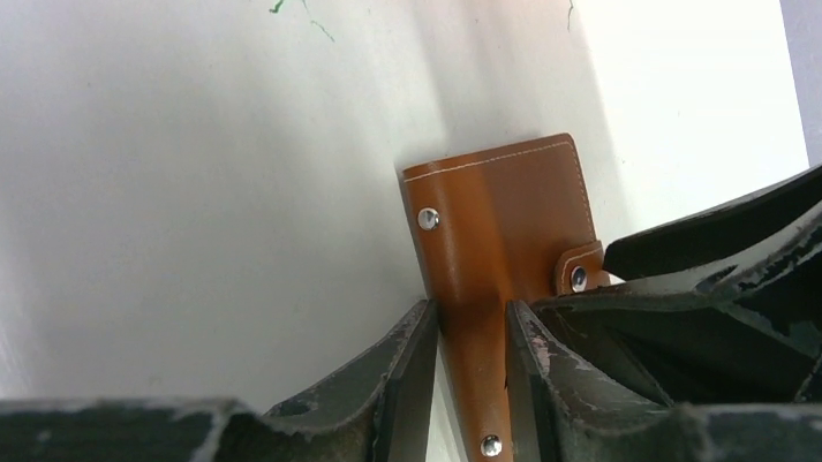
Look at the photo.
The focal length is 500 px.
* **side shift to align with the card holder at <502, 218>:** 1 cm right
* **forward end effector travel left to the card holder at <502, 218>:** 3 cm
